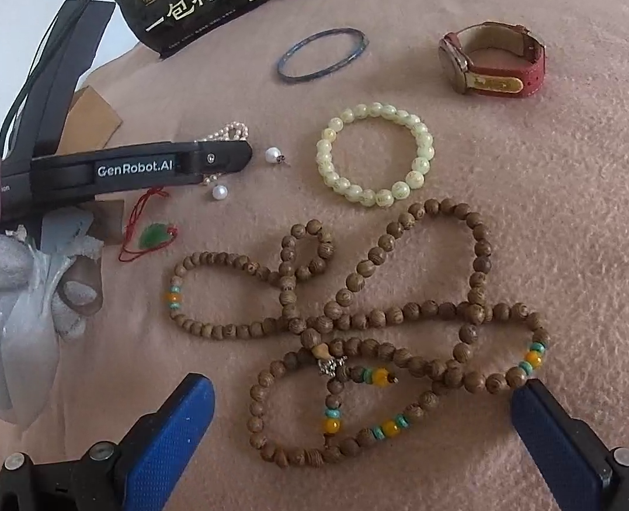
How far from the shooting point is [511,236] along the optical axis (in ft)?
0.392

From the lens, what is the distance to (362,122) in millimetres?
178

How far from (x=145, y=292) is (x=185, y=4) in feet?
1.266

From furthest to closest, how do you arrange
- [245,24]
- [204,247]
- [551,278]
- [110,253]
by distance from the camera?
[245,24], [110,253], [204,247], [551,278]

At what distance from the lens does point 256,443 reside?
121 mm

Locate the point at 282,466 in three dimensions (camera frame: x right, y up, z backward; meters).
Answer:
(-0.013, -0.075, -0.114)

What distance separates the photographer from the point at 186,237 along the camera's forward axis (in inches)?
7.69

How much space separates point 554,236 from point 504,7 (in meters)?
0.197

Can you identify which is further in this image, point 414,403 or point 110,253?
point 110,253

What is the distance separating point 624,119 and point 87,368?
33.4cm

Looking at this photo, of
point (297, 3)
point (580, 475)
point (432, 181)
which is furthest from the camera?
point (297, 3)

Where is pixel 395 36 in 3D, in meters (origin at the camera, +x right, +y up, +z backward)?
(0.051, 0.153, -0.211)

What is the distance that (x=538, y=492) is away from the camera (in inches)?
3.03

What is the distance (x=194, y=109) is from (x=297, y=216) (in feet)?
0.582

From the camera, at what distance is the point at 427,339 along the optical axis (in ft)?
0.384

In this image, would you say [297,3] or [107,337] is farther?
[297,3]

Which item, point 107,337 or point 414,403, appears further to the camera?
point 107,337

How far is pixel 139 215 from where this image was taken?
231mm

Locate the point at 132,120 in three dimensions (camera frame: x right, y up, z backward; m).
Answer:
(-0.204, 0.148, -0.340)

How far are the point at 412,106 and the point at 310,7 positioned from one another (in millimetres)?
220

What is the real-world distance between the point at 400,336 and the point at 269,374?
5.2 centimetres

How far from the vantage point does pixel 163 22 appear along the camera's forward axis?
36.9cm

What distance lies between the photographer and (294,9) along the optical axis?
31.2 cm
